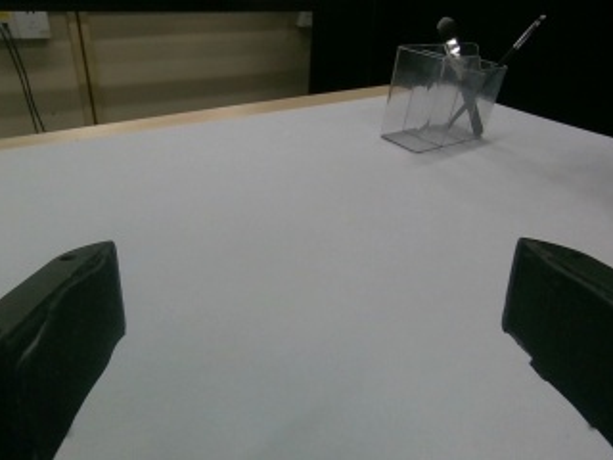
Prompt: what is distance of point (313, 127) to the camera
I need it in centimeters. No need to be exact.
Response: 51 cm from the camera.

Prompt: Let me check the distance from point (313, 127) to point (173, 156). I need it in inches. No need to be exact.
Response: approx 7 in

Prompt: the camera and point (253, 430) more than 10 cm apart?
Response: yes

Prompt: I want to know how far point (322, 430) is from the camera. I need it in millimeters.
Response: 183 mm from the camera.

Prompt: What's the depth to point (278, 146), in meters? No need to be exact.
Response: I'd estimate 0.45 m.

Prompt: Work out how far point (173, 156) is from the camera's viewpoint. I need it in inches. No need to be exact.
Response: It's about 16 in away.

